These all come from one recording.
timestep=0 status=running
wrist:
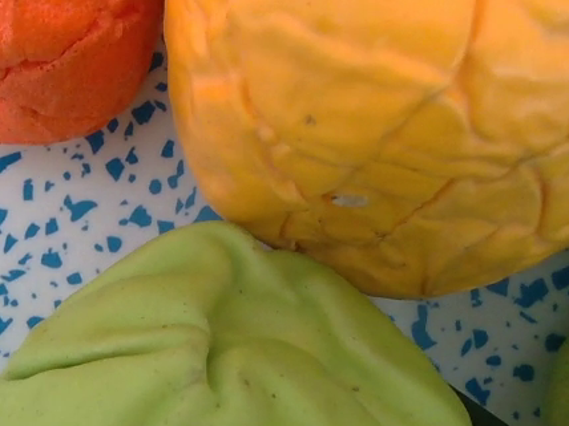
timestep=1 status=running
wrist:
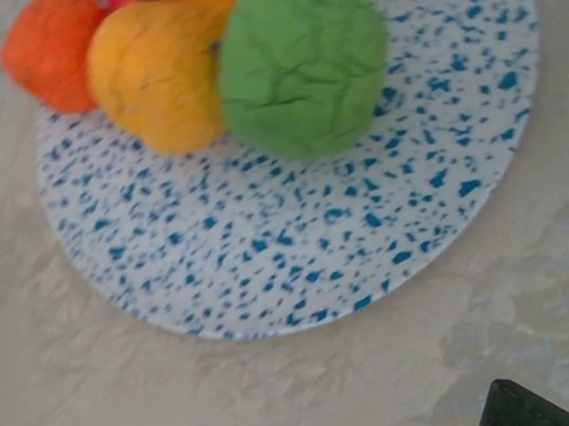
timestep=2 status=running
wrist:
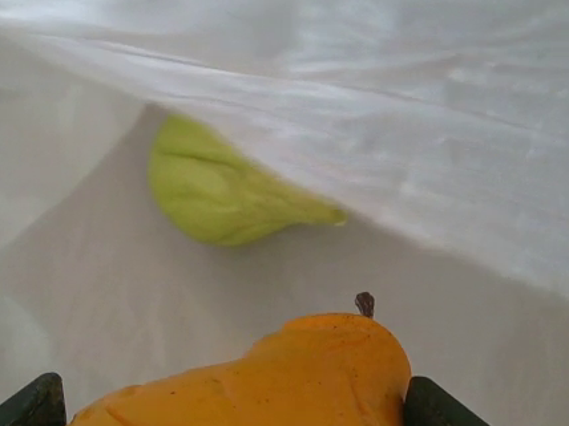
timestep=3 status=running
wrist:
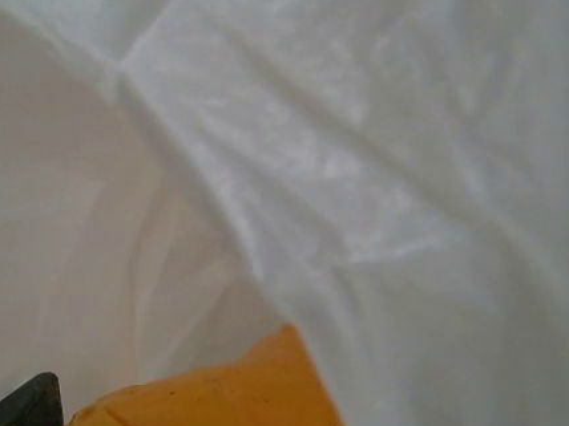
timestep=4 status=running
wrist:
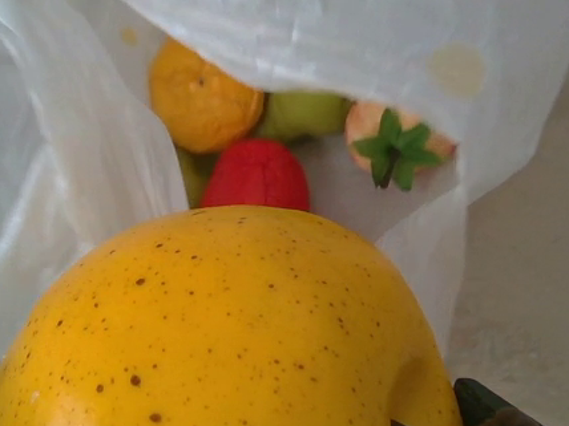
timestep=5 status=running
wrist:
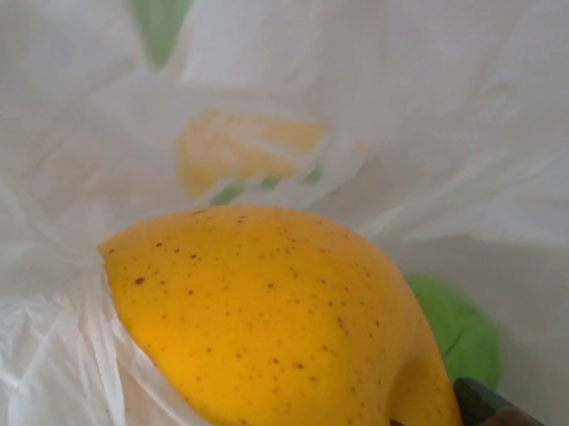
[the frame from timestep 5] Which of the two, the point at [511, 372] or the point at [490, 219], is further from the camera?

Farther: the point at [490, 219]

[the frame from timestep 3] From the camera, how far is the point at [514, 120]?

Estimated at 19.9 cm.

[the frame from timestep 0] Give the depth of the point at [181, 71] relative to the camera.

6.6 cm, roughly.

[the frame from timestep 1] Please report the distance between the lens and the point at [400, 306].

21.8 cm from the camera.

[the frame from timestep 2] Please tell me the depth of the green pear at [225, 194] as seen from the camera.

It's about 19.5 cm away.

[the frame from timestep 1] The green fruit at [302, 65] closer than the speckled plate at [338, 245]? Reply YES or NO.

YES

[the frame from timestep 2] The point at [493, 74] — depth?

The depth is 22.6 cm.

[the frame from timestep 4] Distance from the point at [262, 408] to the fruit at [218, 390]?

0.6 cm or so.

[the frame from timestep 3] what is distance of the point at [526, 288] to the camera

16.8 cm.

